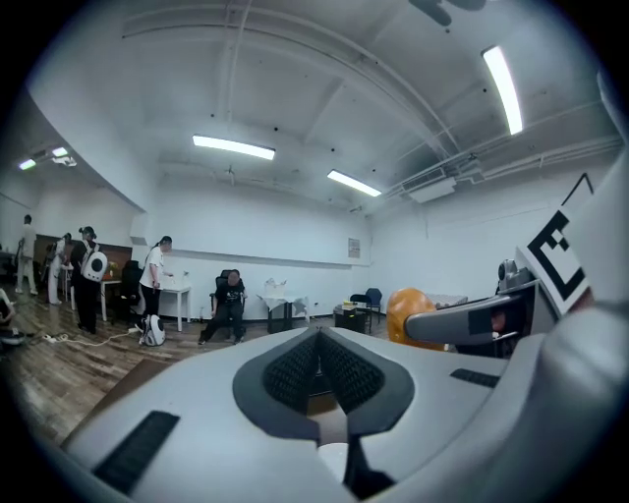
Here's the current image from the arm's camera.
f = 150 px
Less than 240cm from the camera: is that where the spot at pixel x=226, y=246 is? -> No.
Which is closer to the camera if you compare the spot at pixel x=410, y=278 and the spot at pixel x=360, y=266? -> The spot at pixel x=410, y=278.
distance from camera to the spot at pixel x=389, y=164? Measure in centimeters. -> About 285cm.
